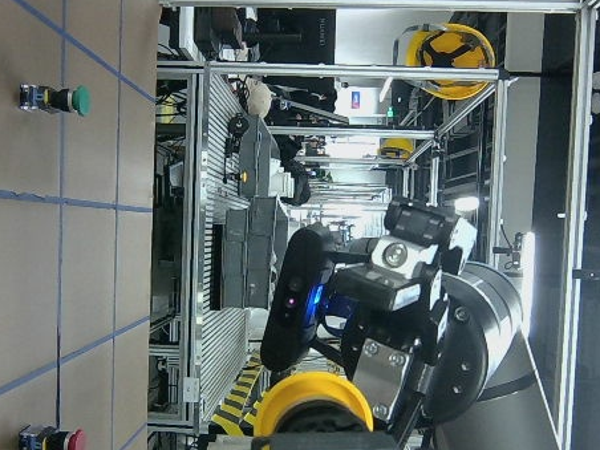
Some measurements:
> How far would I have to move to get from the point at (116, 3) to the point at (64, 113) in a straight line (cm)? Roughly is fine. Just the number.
30
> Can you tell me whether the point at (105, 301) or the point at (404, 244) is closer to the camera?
point at (404, 244)
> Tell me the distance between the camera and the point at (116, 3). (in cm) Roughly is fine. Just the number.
109
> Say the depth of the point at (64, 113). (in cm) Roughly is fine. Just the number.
90
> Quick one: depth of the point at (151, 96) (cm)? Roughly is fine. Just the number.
131
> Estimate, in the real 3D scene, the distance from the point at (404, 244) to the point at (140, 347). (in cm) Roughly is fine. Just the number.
108
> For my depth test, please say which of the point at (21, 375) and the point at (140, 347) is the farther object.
point at (140, 347)
